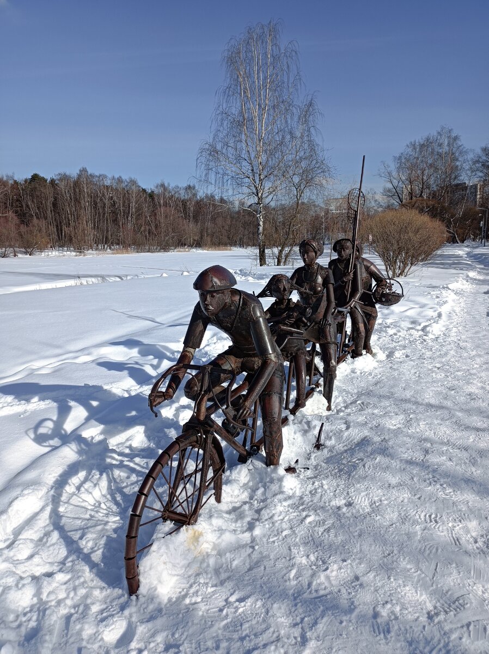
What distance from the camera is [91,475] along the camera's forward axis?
3074 millimetres

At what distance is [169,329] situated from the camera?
295 inches

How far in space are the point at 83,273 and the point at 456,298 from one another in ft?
48.0

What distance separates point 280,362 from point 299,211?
17737 millimetres

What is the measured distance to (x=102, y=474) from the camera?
3.08m

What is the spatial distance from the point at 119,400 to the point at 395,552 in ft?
9.39

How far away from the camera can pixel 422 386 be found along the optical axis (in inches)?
193

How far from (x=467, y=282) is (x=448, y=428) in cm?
1391

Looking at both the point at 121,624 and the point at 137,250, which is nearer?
the point at 121,624

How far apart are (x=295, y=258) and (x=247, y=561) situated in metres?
22.7

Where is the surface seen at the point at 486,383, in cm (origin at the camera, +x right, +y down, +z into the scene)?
(270, 63, 494)

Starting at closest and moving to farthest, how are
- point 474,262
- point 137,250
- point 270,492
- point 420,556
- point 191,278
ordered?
point 420,556 → point 270,492 → point 191,278 → point 474,262 → point 137,250

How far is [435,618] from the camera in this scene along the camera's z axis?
6.37 ft

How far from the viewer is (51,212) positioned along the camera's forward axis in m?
50.3

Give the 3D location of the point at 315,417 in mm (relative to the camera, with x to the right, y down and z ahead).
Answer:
(659, 836, 4105)

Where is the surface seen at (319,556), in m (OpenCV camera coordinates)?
(0.40, 1.22, 2.34)

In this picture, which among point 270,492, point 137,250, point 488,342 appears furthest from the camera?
point 137,250

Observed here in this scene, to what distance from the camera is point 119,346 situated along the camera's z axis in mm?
6379

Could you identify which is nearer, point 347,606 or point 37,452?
point 347,606

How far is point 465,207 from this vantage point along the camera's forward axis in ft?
165

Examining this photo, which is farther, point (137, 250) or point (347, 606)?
point (137, 250)

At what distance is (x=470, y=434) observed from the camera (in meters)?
3.71

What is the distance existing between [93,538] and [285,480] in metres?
1.22
